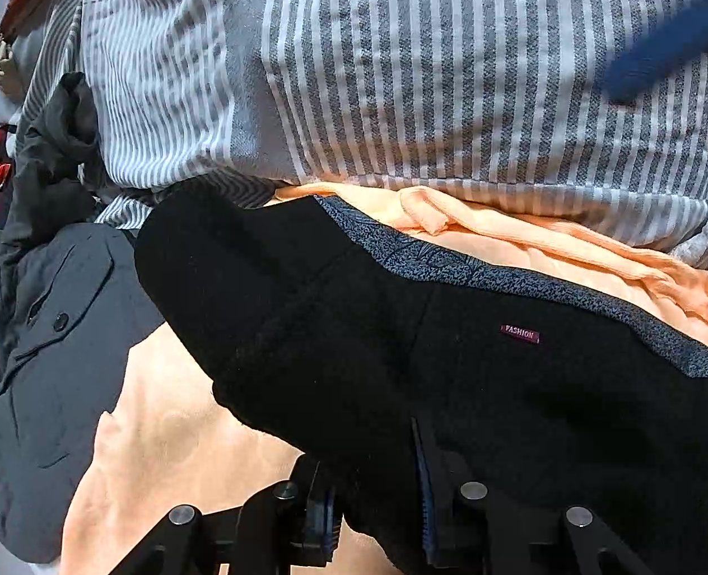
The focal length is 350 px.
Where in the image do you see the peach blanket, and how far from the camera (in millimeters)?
(165, 457), 162 millimeters

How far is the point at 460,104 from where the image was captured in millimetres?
193

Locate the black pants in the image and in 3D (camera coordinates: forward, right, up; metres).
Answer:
[490,379], at (0.157, 0.067, -0.044)

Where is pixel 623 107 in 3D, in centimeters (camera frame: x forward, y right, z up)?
(14.4, 16.2, 12.1)

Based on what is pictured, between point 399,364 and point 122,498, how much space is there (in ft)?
0.636

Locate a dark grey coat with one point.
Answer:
(25,356)

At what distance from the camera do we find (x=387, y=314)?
181 mm

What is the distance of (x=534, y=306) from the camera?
177 millimetres

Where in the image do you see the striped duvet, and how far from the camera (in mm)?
[434, 65], 182 mm

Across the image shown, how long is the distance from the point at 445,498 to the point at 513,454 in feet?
0.275

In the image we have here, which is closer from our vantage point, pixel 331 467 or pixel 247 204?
pixel 331 467

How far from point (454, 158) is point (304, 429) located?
0.207 meters

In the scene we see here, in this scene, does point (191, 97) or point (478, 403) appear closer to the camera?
point (478, 403)

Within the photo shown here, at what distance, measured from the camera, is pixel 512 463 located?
128 millimetres

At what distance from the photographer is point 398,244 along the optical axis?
21.7 cm

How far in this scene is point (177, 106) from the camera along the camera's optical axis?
0.263 metres

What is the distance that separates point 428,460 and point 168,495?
159mm

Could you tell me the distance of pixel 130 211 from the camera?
38.1cm

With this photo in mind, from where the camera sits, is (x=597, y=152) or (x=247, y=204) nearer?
(x=597, y=152)

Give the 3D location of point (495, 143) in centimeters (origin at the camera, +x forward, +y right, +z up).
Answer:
(20.2, 9.1, 9.9)

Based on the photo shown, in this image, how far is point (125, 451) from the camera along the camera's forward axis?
0.542ft
